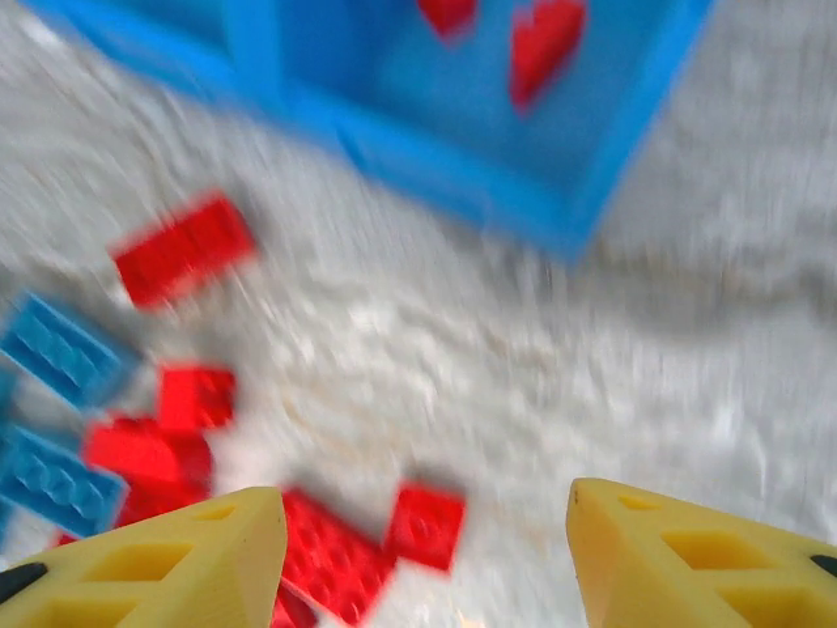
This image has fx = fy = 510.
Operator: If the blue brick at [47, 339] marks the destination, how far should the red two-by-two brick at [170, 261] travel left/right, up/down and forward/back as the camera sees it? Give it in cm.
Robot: 6.2 to the left, then 3.9 down, then 0.1 forward
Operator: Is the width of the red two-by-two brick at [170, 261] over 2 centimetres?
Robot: Yes.
